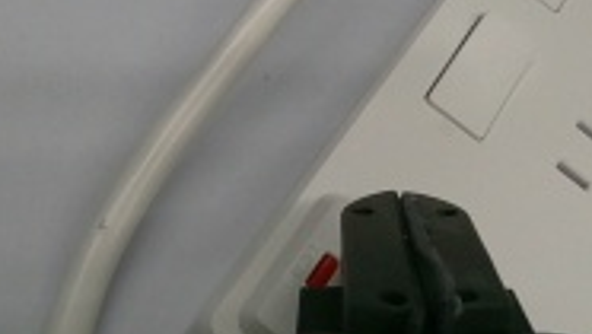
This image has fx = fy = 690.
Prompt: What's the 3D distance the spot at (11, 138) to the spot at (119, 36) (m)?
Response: 0.031 metres

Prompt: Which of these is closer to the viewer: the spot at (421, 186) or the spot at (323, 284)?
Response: the spot at (323, 284)

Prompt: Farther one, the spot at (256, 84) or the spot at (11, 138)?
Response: the spot at (256, 84)

